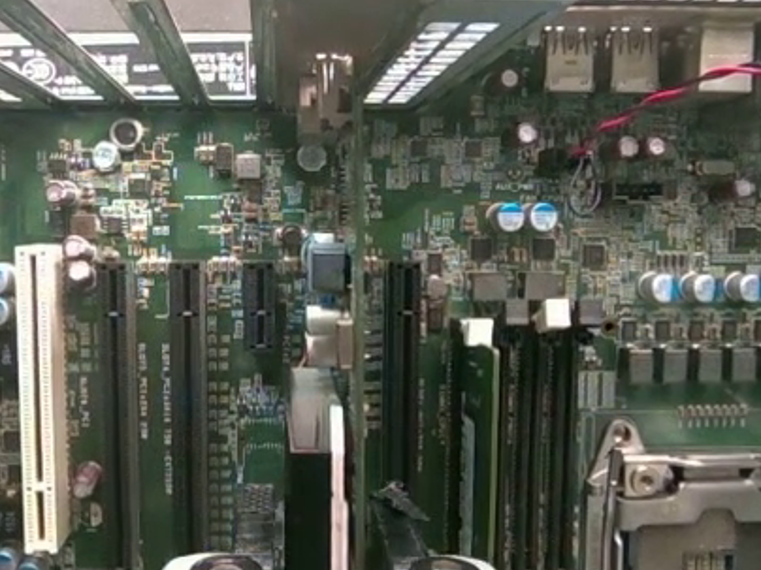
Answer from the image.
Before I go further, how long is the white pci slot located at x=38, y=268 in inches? 3.3
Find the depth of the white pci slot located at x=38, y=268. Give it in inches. 7.9
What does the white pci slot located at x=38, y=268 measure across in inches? 0.5
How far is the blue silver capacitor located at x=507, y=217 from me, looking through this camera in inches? 8.2
